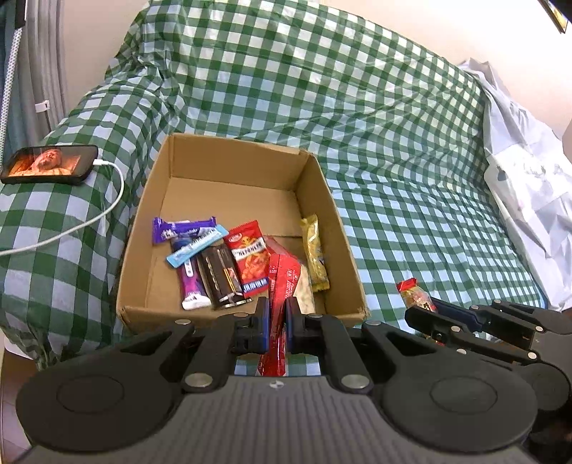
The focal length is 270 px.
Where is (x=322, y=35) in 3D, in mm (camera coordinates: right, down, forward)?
(119, -550, 557)

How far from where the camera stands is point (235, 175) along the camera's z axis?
0.510 m

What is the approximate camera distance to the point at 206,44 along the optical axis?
0.526 metres

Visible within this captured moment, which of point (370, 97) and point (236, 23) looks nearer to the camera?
point (236, 23)

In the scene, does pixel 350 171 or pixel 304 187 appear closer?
pixel 304 187

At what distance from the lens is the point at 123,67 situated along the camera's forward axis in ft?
1.812

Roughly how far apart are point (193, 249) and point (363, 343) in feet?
1.081

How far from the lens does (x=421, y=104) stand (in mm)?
690

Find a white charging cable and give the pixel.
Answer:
(107, 211)

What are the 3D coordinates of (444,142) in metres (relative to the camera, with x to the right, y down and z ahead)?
(0.601, -0.346, 0.780)

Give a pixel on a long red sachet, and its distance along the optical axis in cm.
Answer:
[282, 278], 14.8 cm

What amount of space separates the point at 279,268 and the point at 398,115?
2.516ft

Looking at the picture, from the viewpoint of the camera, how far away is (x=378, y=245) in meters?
0.555

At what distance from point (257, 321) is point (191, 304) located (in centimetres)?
25.8

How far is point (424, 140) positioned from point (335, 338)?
0.903 metres

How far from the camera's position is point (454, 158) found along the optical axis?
82.1cm

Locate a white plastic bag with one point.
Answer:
[529, 200]

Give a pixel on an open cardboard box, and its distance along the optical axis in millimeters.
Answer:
(229, 141), 453 millimeters

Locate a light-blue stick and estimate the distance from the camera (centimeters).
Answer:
(198, 246), 38.4 centimeters

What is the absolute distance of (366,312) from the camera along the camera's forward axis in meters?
0.287

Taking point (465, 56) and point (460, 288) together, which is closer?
point (460, 288)

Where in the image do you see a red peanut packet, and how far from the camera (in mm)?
(250,257), 394 mm

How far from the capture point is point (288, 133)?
653 mm
